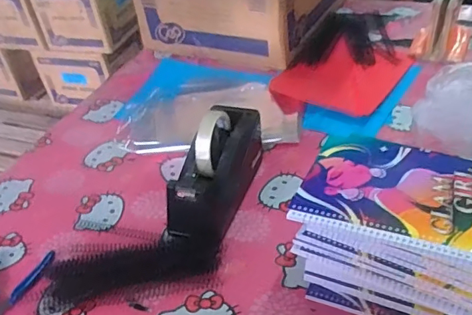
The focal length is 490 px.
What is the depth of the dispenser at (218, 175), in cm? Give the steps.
Edges: (245, 108), (177, 242)
True span ≈ 20.6 cm
Span in pixels = √((245 − 177)² + (242 − 108)²) = 150 px
Depth = focal length × true span / span in pixels = 490 × 20.6 / 150 = 67.3 cm
